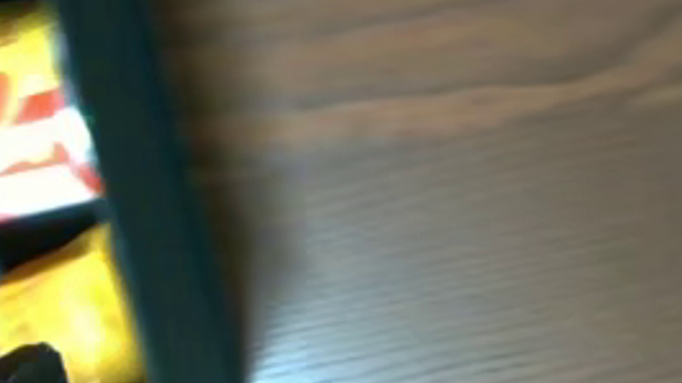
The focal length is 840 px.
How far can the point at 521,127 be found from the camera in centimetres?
31.3

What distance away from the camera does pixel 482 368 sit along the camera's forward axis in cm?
32.9

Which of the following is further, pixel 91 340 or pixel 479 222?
pixel 479 222

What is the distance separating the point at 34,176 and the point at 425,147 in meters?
0.138

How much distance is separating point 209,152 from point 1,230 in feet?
0.240

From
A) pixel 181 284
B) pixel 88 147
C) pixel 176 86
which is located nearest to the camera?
pixel 88 147

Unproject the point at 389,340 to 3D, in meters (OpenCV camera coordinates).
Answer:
(0.020, 0.056, 0.328)

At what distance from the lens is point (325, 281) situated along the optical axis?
0.325 m

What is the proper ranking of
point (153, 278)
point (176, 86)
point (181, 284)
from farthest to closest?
point (176, 86)
point (181, 284)
point (153, 278)

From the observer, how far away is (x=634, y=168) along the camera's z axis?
1.031ft

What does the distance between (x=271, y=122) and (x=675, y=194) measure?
0.519 ft

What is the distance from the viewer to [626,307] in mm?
324

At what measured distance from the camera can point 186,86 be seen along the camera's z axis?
314 mm

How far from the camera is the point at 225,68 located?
0.312 metres

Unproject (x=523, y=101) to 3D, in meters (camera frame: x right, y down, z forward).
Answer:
(0.070, -0.034, 0.311)

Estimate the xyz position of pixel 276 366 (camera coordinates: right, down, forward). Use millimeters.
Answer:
(-22, 65, 331)

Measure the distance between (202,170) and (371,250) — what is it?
0.228ft

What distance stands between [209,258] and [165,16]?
3.51 inches

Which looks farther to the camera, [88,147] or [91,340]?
[91,340]

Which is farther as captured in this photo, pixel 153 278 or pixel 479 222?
pixel 479 222

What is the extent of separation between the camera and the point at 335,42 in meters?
0.310

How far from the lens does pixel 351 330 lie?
0.328 metres

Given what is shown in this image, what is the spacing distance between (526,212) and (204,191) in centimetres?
12.1
